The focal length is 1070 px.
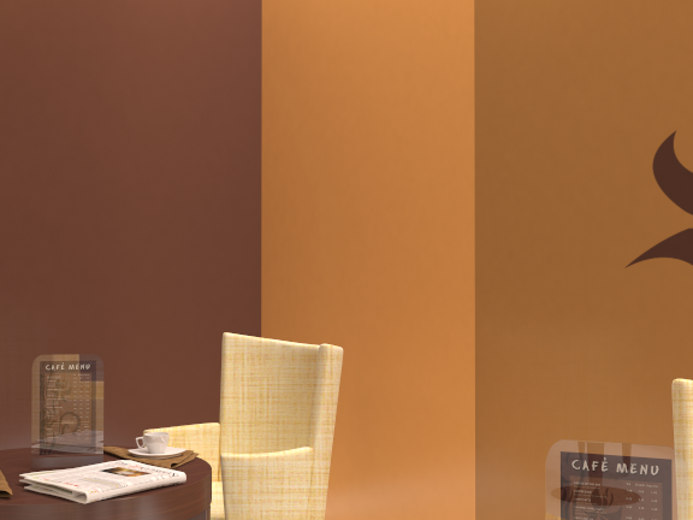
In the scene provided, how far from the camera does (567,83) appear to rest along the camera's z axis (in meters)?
3.70

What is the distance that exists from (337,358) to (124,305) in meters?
1.57

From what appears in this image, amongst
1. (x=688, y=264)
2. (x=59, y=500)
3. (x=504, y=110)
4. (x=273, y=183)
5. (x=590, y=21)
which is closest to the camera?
(x=59, y=500)

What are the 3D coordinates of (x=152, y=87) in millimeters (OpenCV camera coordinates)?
(-904, -803, 4915)

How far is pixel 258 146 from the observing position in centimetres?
527

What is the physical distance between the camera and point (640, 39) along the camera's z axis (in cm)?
345

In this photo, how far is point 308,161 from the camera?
16.2 feet

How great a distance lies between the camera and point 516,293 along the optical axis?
389cm

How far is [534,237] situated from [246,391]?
4.03 feet

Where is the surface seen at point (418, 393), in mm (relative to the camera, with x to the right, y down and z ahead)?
(287, 536, 4329)

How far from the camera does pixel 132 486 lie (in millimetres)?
2781

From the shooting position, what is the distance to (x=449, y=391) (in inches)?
165

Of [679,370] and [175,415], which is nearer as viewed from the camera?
[679,370]

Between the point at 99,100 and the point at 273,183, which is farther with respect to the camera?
the point at 273,183

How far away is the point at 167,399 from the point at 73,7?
1.83m

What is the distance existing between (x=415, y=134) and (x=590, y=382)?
4.21ft

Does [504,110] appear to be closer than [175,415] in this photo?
Yes

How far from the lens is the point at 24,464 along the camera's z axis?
10.5 feet

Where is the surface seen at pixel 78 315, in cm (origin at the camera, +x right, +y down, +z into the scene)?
(-119, 25, 469)

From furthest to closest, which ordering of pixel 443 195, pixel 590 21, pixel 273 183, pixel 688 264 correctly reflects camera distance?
pixel 273 183 → pixel 443 195 → pixel 590 21 → pixel 688 264

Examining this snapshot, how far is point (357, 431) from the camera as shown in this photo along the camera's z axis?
4.65 meters

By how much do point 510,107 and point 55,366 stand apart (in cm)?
187

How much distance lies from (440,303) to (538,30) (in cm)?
111
